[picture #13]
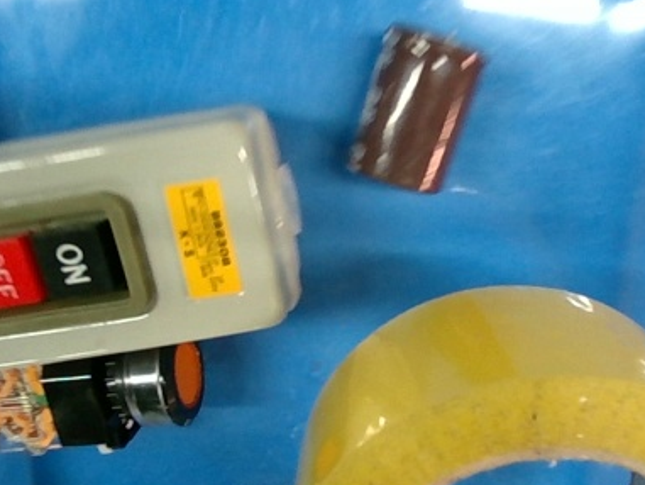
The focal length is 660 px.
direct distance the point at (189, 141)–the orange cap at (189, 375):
3 in
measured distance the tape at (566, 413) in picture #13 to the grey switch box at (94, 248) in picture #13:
5 in
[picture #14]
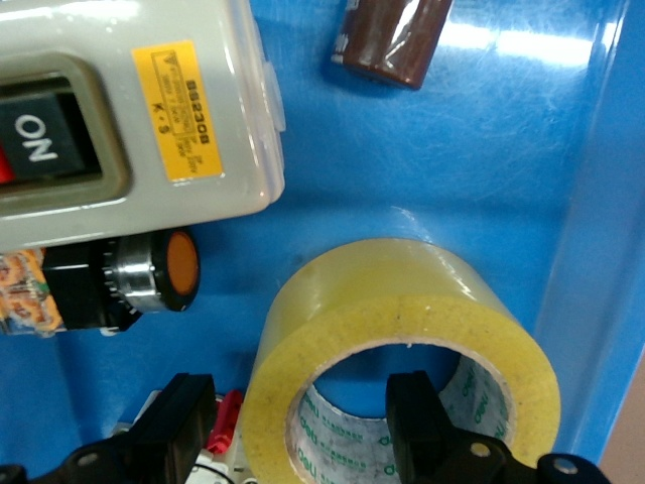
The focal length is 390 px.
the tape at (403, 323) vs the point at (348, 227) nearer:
the tape at (403, 323)
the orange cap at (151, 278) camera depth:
5 in
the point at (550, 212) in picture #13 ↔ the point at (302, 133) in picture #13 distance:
3 in
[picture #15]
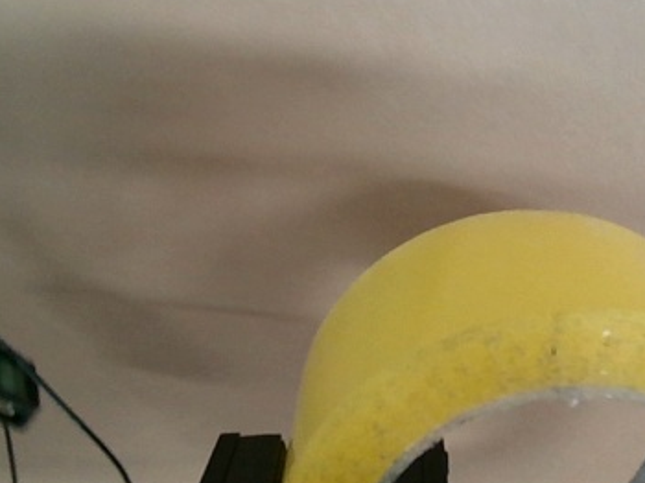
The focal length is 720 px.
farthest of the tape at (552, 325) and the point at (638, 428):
the point at (638, 428)
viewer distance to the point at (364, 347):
5 in
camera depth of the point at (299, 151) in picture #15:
9 in
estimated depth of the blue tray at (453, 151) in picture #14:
6 in
